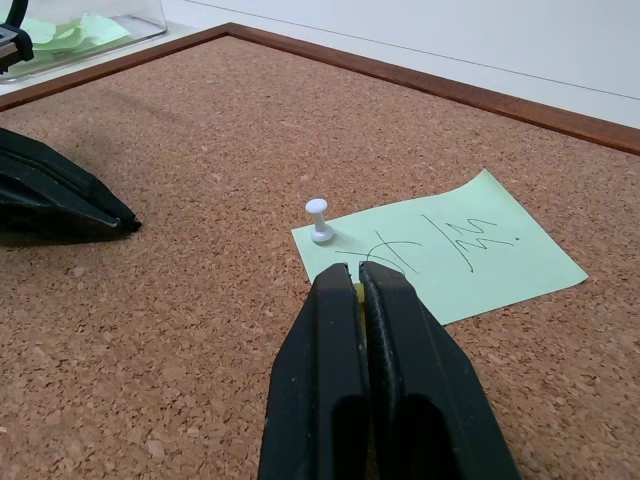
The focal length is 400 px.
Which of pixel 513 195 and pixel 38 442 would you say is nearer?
pixel 38 442

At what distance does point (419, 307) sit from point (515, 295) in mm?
48

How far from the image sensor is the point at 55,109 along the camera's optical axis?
0.215 metres

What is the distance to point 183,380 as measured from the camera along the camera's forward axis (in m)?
0.095

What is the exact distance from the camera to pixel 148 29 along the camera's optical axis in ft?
1.124

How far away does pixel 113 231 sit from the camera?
0.427 feet

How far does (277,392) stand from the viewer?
61mm

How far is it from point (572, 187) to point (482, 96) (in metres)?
0.074

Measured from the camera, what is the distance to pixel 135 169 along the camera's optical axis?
165 millimetres

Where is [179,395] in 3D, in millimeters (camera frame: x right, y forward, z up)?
(-32, 92, -36)

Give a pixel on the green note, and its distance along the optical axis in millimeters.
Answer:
[440, 255], 120 millimeters

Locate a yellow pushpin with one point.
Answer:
(359, 292)

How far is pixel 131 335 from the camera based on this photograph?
0.345 feet

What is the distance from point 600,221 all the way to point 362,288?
0.092m

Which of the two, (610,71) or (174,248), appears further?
(610,71)

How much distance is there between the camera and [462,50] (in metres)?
0.279

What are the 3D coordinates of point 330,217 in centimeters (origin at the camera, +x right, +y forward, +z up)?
(0.6, 13.6, 0.8)

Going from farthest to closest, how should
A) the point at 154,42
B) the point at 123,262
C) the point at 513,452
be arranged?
1. the point at 154,42
2. the point at 123,262
3. the point at 513,452

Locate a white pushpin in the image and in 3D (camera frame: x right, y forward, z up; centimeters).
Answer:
[320, 222], at (0.2, 12.2, 0.6)

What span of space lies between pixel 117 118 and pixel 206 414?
0.171 meters
